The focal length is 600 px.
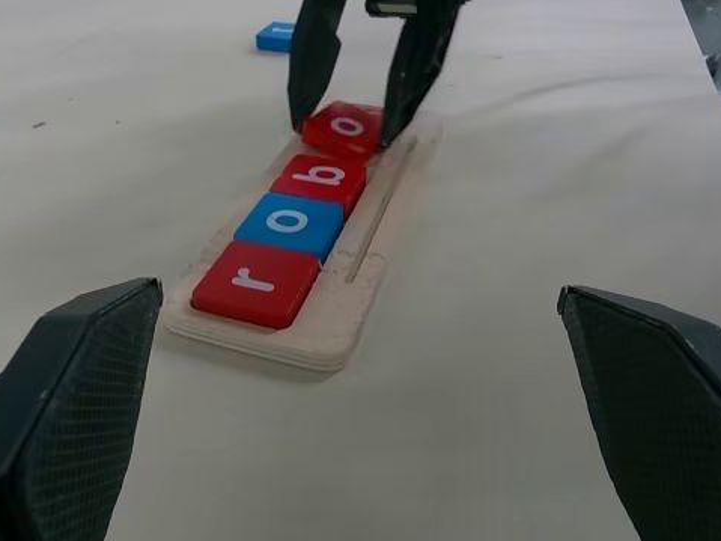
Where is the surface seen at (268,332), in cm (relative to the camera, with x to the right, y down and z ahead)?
(-2.8, 1.9, 18.1)

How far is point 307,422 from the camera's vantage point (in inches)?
6.32

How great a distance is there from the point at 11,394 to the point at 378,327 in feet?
0.45

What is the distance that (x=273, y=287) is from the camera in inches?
7.35

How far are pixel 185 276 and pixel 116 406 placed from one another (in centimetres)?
12.3

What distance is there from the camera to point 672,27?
438 mm

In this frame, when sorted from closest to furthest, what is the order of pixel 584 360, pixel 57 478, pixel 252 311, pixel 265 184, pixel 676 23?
1. pixel 57 478
2. pixel 584 360
3. pixel 252 311
4. pixel 265 184
5. pixel 676 23

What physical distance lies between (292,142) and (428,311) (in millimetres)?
118

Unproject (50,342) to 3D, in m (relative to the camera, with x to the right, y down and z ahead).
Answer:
(-0.037, 0.009, 0.068)

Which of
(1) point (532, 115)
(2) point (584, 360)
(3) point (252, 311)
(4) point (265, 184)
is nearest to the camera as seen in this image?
(2) point (584, 360)

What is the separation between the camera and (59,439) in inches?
2.42

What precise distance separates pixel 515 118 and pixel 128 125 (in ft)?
0.66

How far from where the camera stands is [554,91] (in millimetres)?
344

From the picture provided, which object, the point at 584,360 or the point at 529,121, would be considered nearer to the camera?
the point at 584,360

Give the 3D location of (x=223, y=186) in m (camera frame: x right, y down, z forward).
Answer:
(-0.060, -0.037, 0.257)

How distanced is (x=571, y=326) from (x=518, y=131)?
0.22m

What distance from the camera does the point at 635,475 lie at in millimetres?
82

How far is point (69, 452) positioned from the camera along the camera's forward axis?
2.50 inches

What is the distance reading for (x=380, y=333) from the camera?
188mm

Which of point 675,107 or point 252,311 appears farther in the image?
point 675,107

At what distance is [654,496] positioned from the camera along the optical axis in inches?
3.04

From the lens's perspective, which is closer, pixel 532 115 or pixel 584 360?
pixel 584 360

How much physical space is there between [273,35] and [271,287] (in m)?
0.23
